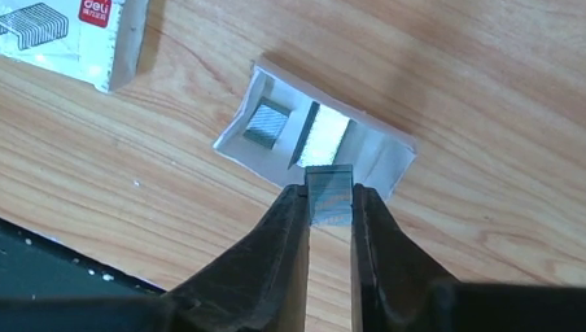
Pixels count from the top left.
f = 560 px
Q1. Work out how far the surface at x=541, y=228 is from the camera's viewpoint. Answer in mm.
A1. 176 millimetres

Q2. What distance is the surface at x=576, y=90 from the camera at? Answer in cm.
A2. 15.6 centimetres

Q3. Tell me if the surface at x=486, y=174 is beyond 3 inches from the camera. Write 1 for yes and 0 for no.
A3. 1

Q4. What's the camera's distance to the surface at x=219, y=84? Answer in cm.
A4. 17.5 centimetres

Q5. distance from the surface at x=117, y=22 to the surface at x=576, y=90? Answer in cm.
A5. 13.2 centimetres

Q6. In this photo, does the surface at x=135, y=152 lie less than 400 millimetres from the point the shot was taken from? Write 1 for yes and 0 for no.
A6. 1

